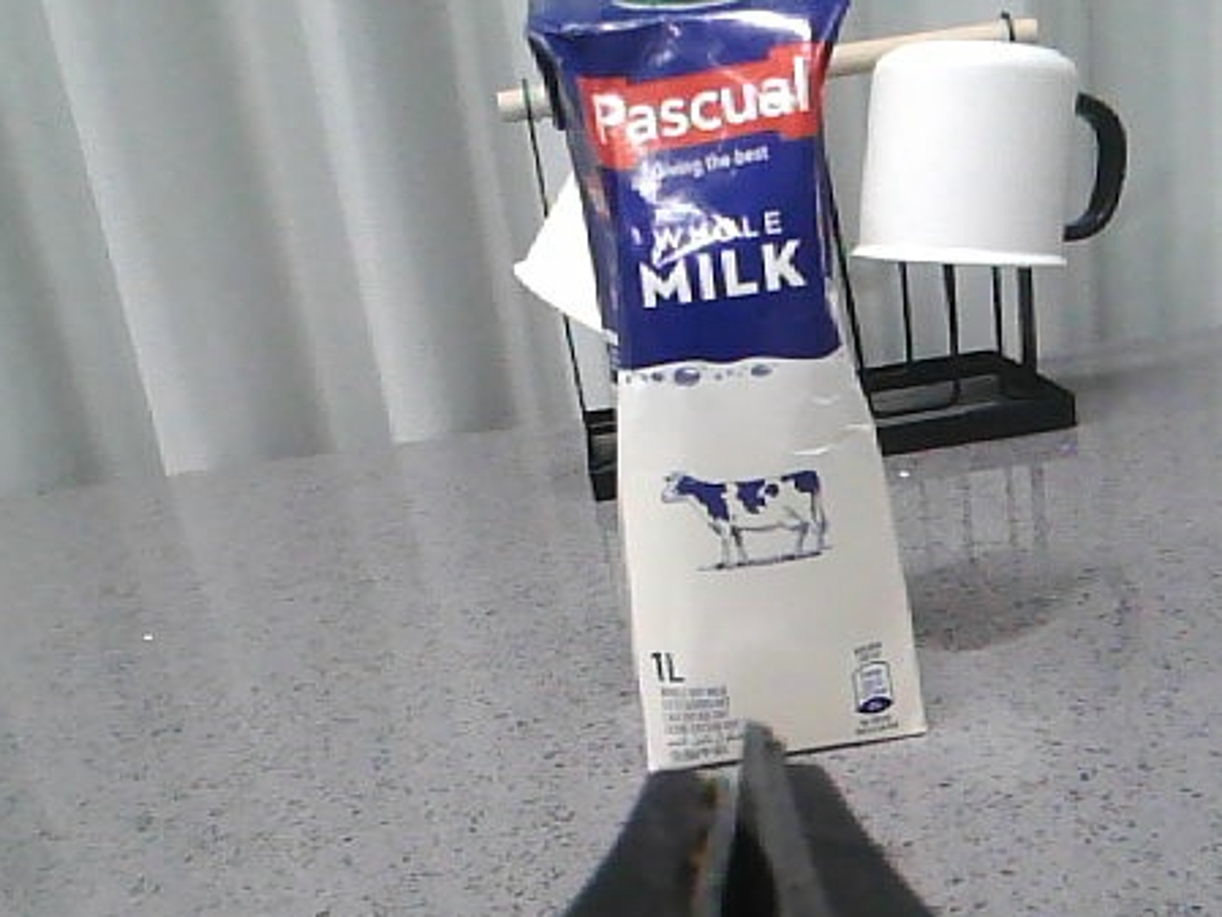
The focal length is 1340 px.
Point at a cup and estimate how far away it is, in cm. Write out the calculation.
Location: (967, 115)
Opposite edges: (988, 262), (999, 42)
Apparent size = sqrt((999 - 988)**2 + (262 - 42)**2) = 220 px
True size ~ 8.5 cm
Distance from the camera = focal length * true size / apparent size = 1340 * 8.5 / 220 = 51.8 cm
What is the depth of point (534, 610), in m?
0.484
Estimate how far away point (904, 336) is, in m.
0.745
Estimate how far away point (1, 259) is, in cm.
71.4
